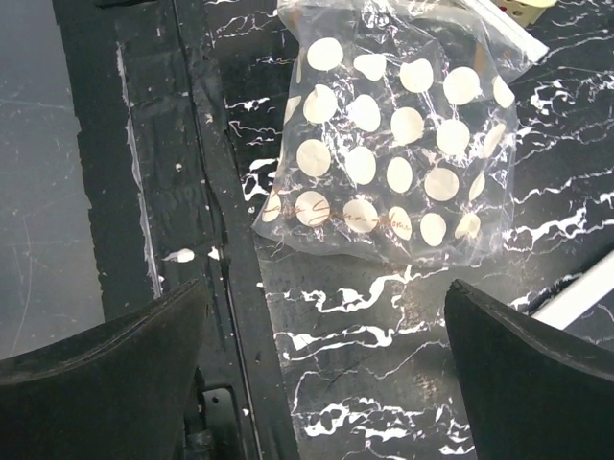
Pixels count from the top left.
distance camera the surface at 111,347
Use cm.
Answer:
I'd estimate 8.7 centimetres.
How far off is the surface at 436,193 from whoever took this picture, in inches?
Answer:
13.9 inches, roughly.
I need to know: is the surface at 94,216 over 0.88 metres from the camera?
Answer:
No.
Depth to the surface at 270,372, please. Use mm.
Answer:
About 394 millimetres from the camera.
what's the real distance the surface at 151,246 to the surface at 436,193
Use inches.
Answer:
That's roughly 10.8 inches.
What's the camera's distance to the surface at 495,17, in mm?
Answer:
I'd say 331 millimetres.
